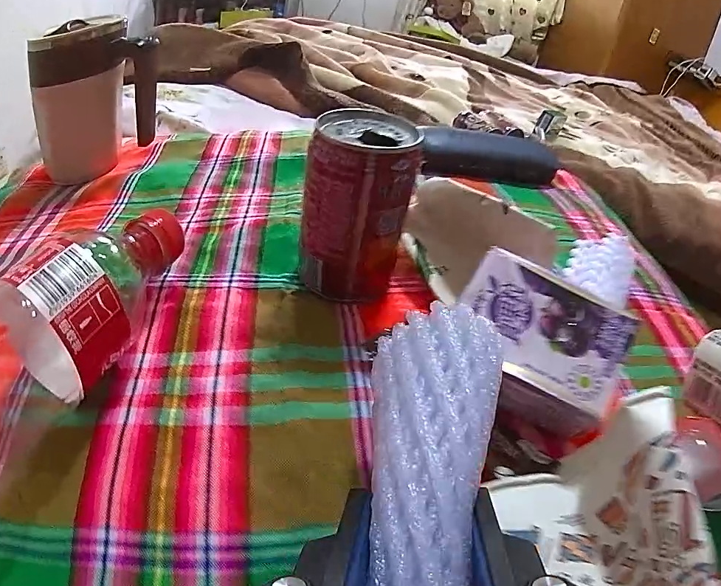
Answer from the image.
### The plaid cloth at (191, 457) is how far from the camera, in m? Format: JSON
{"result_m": 0.149}

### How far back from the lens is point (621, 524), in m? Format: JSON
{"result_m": 0.114}

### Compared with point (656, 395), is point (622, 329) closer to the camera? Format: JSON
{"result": false}

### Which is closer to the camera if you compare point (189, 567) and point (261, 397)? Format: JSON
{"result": "point (189, 567)"}

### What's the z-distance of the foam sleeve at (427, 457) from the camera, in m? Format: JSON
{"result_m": 0.105}

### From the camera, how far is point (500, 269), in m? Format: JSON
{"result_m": 0.176}

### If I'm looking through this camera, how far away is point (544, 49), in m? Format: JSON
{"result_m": 2.311}

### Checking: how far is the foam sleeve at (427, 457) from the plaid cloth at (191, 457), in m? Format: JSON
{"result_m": 0.092}

